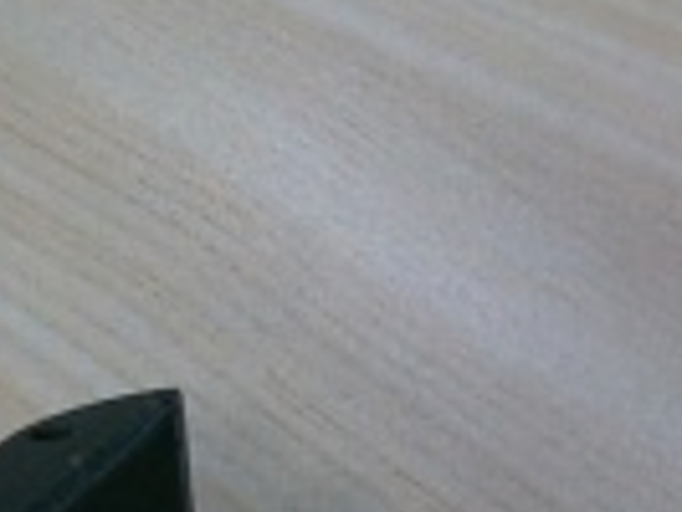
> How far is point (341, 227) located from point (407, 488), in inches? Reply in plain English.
It's about 1.2 inches.
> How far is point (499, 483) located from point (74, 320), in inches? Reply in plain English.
It's about 1.9 inches.
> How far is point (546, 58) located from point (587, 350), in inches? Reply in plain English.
It's about 1.5 inches.
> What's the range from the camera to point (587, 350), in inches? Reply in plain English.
Looks like 4.3 inches.
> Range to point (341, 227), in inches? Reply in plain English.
The camera is 4.8 inches from point (341, 227).
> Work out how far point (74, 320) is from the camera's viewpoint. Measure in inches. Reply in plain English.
Around 4.8 inches.
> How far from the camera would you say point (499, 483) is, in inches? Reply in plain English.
Estimated at 4.1 inches.
